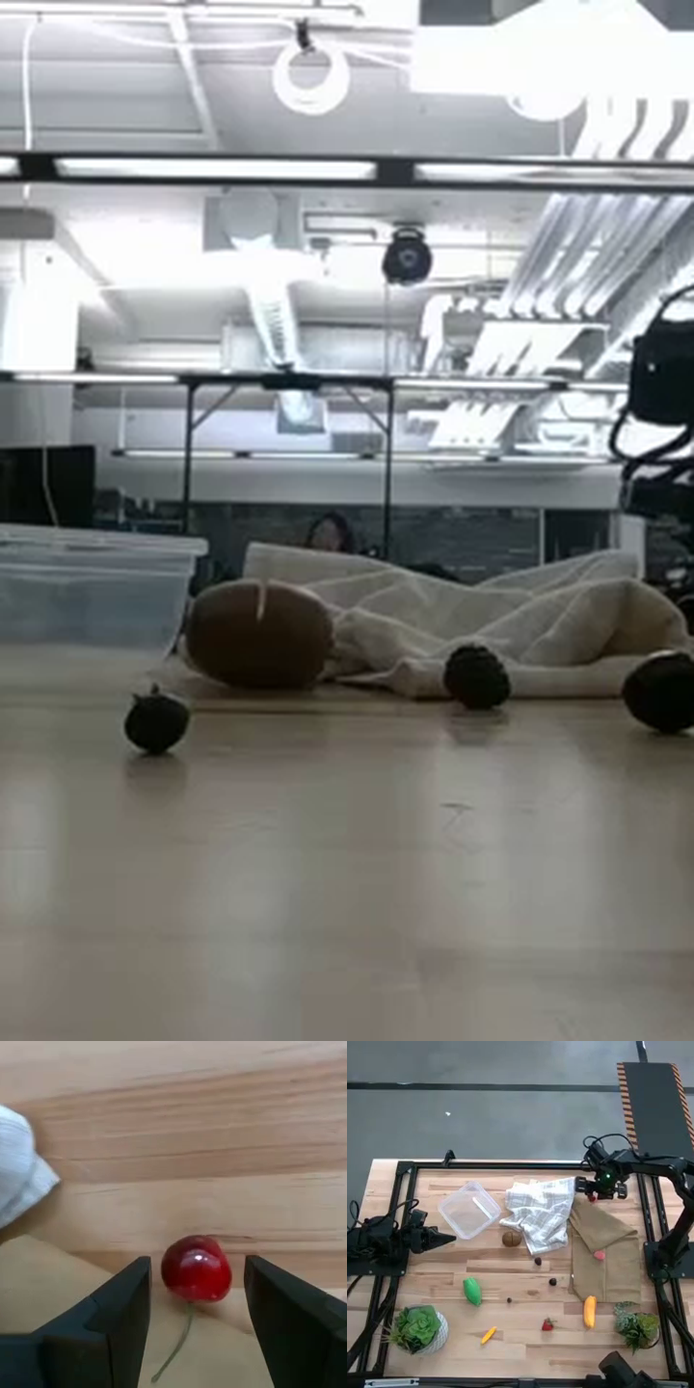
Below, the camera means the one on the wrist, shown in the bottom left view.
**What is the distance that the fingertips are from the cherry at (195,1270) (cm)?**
Estimated at 0.6 cm.

